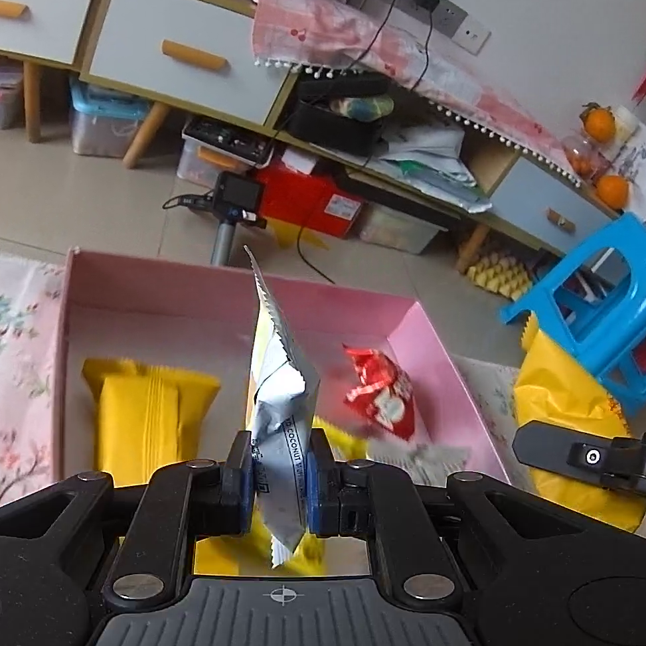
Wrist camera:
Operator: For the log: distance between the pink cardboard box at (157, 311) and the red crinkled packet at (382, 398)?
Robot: A string stretched from the pink cardboard box at (157, 311) to the red crinkled packet at (382, 398) would measure 15.0 centimetres.
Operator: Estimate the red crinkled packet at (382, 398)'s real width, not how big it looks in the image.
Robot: Width-wise, the red crinkled packet at (382, 398) comes in at 4.2 centimetres.
